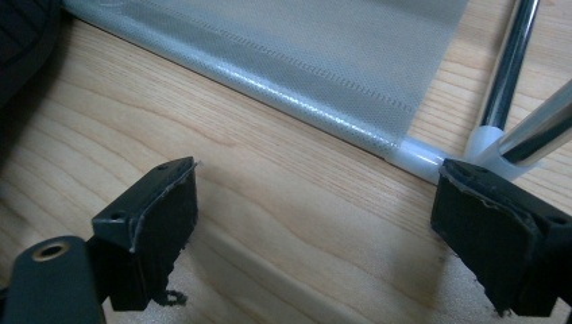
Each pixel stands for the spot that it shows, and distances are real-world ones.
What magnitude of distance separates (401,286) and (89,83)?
0.159 m

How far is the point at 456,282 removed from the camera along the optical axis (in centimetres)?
9.7

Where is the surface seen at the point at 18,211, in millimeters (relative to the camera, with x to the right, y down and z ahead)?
(-101, 19, 111)

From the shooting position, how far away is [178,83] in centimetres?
13.7

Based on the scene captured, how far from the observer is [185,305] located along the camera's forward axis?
96mm

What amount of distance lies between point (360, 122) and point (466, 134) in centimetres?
4.2

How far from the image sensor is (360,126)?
11.7 centimetres

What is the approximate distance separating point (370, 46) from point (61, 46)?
156 millimetres

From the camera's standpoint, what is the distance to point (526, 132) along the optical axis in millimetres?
74

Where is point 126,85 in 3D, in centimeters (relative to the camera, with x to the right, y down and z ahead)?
(-7.5, -3.6, 13.7)

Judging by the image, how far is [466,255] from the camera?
0.075 metres

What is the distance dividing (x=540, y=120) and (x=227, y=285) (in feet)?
0.327

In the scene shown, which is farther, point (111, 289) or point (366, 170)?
point (366, 170)

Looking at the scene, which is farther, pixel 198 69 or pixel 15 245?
pixel 198 69

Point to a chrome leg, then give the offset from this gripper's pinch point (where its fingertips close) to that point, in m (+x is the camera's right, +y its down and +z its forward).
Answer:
(506,81), offset (0.083, -0.040, 0.008)

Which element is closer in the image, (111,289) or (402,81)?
(111,289)

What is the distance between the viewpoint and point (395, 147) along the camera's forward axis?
0.113 meters

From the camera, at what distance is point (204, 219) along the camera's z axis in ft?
0.355
